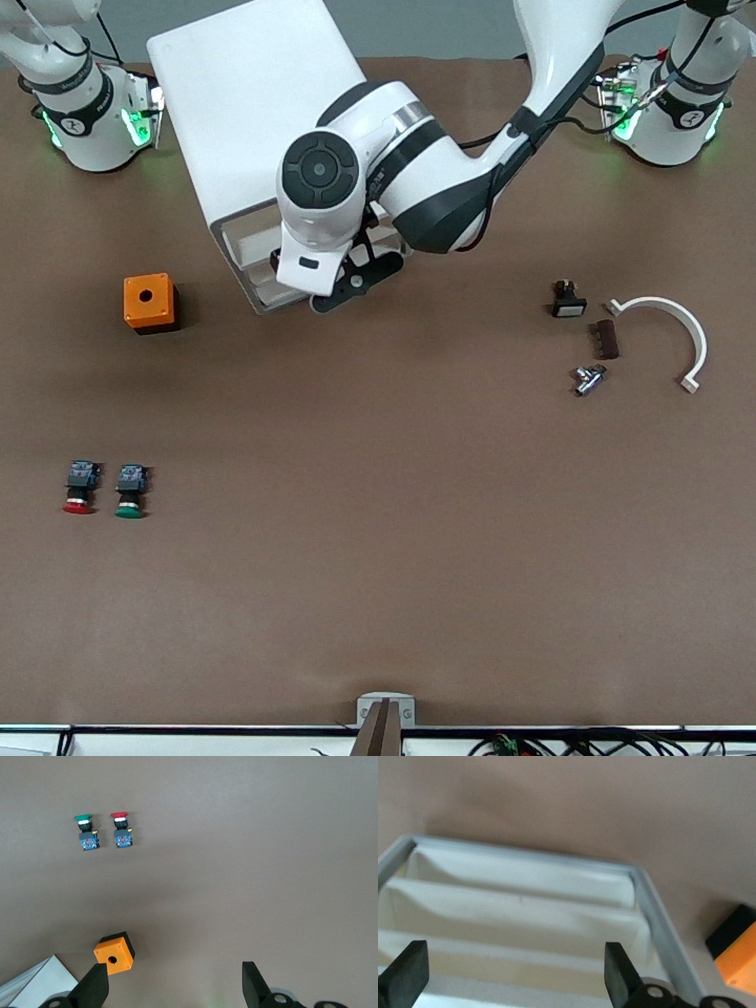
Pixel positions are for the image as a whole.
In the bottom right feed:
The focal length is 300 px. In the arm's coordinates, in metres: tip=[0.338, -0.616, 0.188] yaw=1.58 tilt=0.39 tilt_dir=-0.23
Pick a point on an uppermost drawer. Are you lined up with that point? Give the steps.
Uppermost drawer: pixel (519, 1007)
Spot straight below the gripper: (542, 821)
Gap right in the picture: about 0.002 m
Gap up in the picture: about -0.021 m
Picture right, in the arm's axes = (cos(yaw), sin(yaw)) = (cos(1.58), sin(1.58)) = (-0.009, 1.000)
Picture up, in the arm's axes = (-sin(yaw), cos(yaw)) = (-1.000, -0.009)
Move = gap right * picture right + gap up * picture up = 0.002 * (-0.009, 1.000) + (-0.021) * (-1.000, -0.009) = (0.021, 0.002) m
Target = tip + move = (0.338, -0.616) + (0.021, 0.002) = (0.359, -0.614) m
Length of the move = sqrt(0.021^2 + 0.002^2) = 0.021 m
Lined up (within 0.02 m)? 0.021 >= 0.02, so no
